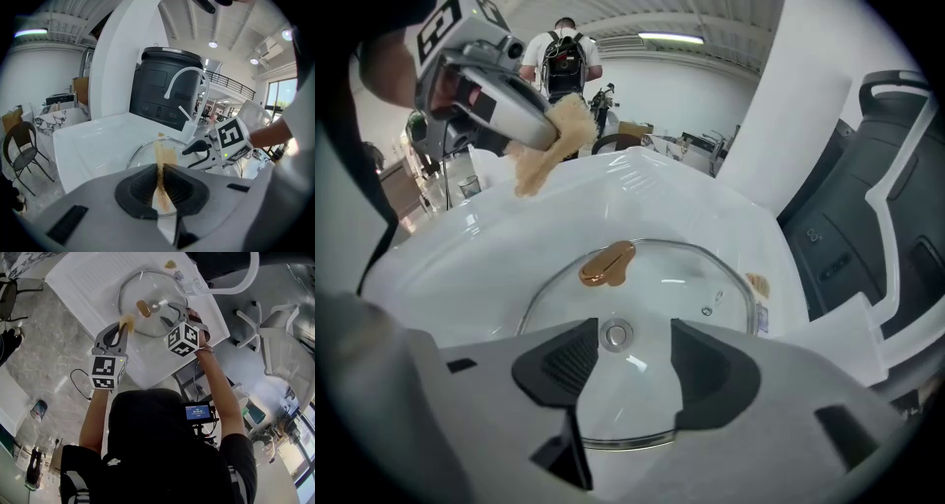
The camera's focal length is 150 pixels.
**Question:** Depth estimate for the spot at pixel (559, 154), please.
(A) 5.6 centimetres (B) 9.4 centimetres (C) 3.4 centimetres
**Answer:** (B) 9.4 centimetres

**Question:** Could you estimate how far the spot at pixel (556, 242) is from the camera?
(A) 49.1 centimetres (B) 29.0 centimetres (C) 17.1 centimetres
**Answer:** (B) 29.0 centimetres

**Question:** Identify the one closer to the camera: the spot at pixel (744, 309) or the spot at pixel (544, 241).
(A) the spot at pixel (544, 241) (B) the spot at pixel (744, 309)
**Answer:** (B) the spot at pixel (744, 309)

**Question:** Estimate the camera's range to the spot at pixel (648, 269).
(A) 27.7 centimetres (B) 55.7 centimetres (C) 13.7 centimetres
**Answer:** (A) 27.7 centimetres

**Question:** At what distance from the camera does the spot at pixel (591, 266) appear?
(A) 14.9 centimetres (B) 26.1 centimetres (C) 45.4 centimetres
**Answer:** (A) 14.9 centimetres

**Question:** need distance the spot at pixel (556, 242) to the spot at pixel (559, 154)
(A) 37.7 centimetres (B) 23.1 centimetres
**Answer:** (B) 23.1 centimetres

